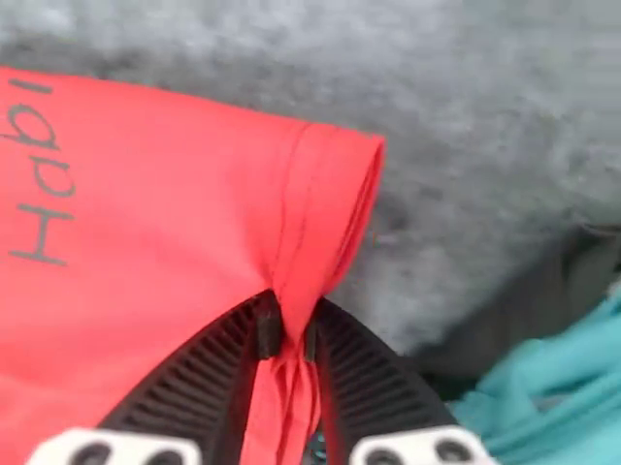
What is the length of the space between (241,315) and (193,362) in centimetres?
2.3

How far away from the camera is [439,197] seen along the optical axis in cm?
14.4

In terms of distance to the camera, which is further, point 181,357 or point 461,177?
point 461,177

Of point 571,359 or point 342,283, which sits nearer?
point 571,359

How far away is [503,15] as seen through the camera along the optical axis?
128mm

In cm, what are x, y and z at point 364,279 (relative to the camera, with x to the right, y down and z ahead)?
(2.1, 1.8, 15.5)

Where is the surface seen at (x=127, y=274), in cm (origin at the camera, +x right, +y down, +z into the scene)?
(-5.3, 1.4, 13.3)

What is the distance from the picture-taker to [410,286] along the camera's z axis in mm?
155

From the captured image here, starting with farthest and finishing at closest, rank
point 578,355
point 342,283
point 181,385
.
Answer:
point 342,283 > point 578,355 > point 181,385

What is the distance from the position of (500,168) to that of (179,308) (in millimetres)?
110

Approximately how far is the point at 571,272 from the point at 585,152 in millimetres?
39

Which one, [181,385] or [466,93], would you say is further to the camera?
[466,93]

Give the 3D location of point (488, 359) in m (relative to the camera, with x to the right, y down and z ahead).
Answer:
(0.059, 0.042, 0.143)

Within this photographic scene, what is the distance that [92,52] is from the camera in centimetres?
13.5

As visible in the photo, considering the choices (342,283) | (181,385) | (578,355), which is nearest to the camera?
(181,385)

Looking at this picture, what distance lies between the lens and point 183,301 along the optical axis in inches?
5.27

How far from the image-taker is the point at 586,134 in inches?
5.57

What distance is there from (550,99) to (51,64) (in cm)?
15.4

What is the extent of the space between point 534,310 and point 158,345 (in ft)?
0.395

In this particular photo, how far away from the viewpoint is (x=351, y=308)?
0.159m

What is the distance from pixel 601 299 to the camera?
134mm

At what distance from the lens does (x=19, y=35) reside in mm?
133

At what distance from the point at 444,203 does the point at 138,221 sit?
0.096 metres
